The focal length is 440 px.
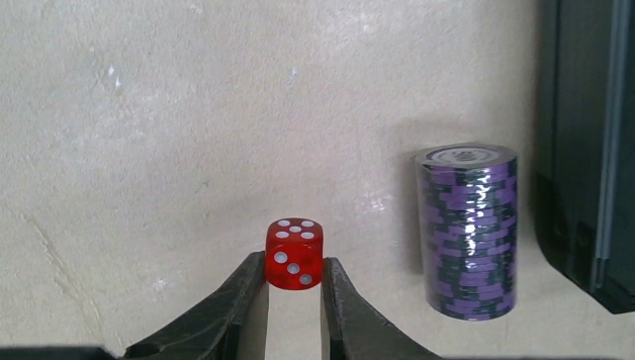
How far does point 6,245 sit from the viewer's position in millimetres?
194

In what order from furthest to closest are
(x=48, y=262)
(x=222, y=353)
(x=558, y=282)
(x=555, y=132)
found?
(x=558, y=282) > (x=48, y=262) > (x=555, y=132) > (x=222, y=353)

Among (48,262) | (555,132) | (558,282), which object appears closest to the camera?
(555,132)

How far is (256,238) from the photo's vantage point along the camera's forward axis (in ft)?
0.666

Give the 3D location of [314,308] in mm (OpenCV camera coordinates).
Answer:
(-1, 28, 94)

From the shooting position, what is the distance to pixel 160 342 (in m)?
0.074

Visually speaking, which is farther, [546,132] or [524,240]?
[524,240]

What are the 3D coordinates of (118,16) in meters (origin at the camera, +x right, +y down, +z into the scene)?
(-0.078, -0.064, 0.172)

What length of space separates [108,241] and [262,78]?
102mm

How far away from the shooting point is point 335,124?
19.1cm

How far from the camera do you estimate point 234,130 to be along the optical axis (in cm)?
18.8

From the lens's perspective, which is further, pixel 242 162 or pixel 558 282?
pixel 558 282

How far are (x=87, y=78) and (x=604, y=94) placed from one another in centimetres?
19.3

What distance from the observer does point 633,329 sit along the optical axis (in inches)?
9.31

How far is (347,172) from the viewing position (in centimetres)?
19.8

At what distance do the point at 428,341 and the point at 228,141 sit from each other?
0.146 metres

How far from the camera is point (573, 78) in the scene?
0.160m

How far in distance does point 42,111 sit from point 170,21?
0.065m

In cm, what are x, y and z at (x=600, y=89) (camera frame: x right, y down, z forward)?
(9.6, -3.1, 14.7)

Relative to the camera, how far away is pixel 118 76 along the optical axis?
0.585ft

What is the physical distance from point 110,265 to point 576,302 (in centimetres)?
23.7

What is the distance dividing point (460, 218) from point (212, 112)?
4.33 inches

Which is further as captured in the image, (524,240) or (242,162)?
(524,240)
